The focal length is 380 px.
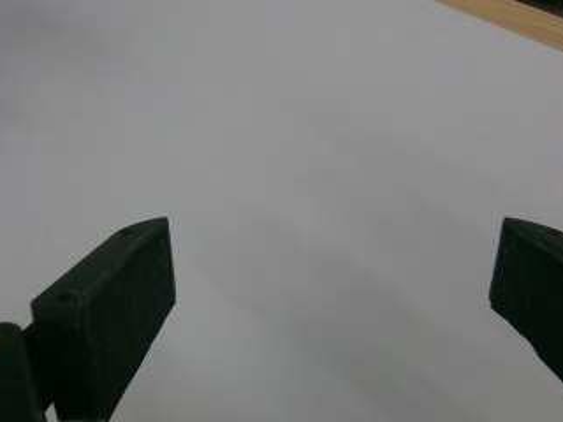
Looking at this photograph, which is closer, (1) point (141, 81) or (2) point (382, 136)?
(2) point (382, 136)

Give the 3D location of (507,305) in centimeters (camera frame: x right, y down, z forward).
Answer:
(5.4, 2.2, 8.8)

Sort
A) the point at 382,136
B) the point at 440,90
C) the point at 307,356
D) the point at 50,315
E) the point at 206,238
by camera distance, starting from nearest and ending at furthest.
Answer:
the point at 50,315
the point at 307,356
the point at 206,238
the point at 382,136
the point at 440,90

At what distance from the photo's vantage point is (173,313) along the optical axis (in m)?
0.173

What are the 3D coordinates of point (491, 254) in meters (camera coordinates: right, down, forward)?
(0.106, 0.022, 0.187)

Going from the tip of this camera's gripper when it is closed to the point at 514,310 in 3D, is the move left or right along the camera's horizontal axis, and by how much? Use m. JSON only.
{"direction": "right", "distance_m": 0.040}

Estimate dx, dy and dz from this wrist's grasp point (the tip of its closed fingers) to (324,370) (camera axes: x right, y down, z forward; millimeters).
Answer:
(4, 61, 48)

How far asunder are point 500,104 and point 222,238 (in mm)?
198

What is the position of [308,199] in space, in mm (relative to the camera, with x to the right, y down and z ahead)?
(15, -6, 205)

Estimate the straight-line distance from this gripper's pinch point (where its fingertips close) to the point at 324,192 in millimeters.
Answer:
98

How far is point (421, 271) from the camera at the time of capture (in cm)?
18.2

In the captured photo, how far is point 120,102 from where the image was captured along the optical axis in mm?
246

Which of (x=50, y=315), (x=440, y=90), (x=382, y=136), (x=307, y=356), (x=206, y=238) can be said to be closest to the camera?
(x=50, y=315)

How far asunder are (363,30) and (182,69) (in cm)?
13.7

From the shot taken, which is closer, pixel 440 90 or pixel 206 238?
pixel 206 238

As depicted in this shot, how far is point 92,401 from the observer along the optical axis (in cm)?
6.7

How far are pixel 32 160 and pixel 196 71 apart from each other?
114 millimetres

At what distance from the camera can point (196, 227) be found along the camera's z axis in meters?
0.197

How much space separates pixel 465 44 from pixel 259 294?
24.0 centimetres

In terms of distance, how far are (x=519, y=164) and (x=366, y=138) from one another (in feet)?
0.297

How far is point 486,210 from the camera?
0.657ft

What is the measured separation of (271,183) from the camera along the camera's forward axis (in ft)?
0.691

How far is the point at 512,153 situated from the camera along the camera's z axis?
0.221m

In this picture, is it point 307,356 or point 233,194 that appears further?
point 233,194

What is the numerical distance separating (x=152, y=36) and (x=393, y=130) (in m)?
0.189

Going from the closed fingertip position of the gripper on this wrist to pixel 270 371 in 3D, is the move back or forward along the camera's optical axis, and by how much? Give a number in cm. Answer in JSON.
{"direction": "forward", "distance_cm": 4.8}

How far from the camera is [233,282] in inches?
7.13
